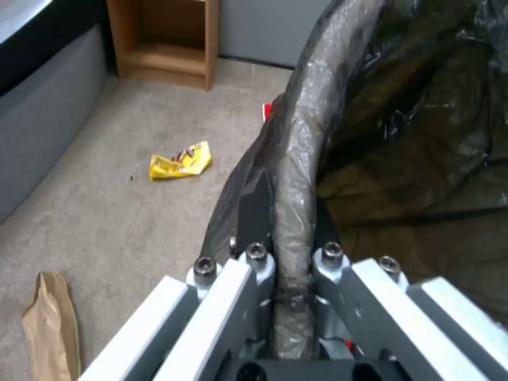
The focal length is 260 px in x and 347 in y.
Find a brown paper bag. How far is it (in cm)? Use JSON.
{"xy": [50, 323], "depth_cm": 43.0}
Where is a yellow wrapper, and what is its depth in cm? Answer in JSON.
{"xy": [180, 160], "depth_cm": 78.5}
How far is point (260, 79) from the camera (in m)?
1.222
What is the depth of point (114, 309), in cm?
51.8
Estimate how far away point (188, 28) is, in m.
1.231
